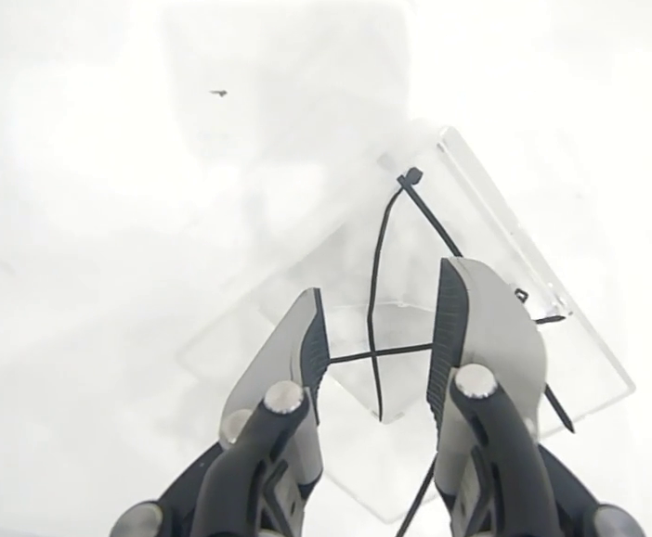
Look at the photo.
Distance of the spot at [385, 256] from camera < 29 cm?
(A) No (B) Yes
B
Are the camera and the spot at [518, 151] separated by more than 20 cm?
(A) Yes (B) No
B
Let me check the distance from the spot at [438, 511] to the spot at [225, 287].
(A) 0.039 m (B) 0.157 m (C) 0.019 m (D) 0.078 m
B
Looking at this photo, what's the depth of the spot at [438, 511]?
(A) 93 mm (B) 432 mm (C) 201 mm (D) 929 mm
C
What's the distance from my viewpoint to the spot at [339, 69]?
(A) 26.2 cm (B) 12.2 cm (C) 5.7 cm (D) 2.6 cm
B
